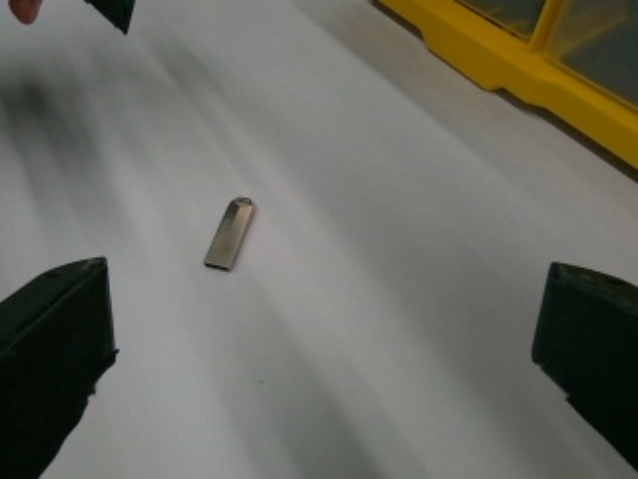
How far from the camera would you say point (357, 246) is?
0.20 meters

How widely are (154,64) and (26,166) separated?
10.6 centimetres

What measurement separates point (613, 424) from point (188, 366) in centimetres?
13.7

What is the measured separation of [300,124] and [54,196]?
0.456 feet

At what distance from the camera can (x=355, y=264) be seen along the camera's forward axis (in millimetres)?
190

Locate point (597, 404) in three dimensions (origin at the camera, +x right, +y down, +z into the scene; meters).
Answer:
(0.049, 0.029, 0.081)

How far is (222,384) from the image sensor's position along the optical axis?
0.16 meters

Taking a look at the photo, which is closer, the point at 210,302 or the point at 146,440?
the point at 146,440

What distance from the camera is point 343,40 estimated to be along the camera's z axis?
28.2 centimetres

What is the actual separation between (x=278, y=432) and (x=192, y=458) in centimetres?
3.2

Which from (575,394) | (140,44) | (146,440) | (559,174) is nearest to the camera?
(575,394)

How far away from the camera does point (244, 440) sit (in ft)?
0.50

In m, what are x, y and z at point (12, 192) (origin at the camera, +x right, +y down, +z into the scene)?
(-0.169, -0.026, 0.223)

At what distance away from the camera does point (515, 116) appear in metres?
0.23

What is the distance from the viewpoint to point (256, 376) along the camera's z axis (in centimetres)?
16.5

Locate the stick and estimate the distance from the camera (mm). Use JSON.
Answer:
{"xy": [230, 234], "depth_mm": 197}

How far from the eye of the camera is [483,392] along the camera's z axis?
15.9cm

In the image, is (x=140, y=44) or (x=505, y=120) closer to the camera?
(x=505, y=120)
